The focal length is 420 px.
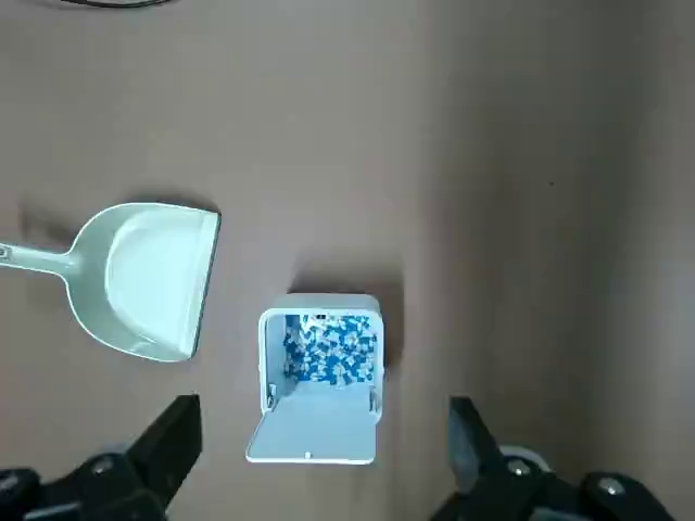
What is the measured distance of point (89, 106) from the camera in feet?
1.97

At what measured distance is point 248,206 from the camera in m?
0.61

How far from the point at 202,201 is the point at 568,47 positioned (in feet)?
1.79

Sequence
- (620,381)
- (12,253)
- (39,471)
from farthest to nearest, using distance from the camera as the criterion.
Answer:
(39,471), (620,381), (12,253)

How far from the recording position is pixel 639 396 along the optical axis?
24.14 inches

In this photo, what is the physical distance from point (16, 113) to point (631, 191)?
2.891 ft

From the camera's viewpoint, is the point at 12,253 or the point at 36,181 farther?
the point at 36,181

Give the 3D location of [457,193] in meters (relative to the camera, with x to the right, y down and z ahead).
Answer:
(0.152, -0.102, 0.590)

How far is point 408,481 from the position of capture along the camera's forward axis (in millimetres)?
650

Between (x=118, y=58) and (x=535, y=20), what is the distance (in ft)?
1.88

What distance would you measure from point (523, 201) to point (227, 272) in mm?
437

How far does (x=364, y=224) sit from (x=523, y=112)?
26.5cm

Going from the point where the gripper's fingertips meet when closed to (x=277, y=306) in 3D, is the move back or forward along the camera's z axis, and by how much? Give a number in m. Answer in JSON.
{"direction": "forward", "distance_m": 0.360}

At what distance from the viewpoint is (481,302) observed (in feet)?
2.00

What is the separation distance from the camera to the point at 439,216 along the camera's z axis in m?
0.60

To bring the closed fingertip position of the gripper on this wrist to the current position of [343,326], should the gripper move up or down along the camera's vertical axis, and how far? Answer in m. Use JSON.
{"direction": "down", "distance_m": 0.037}

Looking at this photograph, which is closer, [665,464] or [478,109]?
[478,109]

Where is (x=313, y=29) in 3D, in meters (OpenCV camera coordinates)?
(-0.049, -0.322, 0.569)

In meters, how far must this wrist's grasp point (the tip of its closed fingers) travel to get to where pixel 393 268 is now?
0.46

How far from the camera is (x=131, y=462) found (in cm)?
10.3

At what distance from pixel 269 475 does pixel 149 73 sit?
62.8 cm

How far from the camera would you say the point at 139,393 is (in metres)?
0.66

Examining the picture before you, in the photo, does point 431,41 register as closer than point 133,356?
Yes

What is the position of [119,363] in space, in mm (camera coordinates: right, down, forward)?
(-357, 150, 651)

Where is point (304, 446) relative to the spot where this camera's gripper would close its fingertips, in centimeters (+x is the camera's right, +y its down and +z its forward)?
(-3.8, 13.6, 27.9)

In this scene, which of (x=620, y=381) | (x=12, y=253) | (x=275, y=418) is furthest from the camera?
(x=620, y=381)

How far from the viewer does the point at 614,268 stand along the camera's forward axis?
592 millimetres
